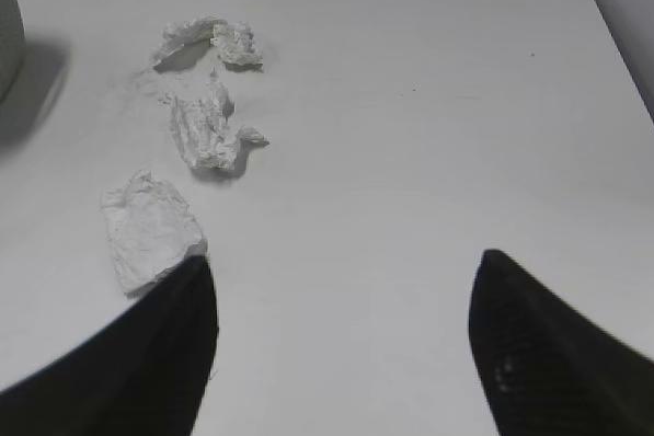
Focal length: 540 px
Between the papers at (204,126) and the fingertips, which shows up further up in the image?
the papers at (204,126)
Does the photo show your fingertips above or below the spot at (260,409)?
above
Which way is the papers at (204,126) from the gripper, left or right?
left
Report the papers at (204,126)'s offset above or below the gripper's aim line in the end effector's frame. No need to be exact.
down: 0.05 m
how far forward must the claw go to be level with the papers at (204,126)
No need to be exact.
0.29 m
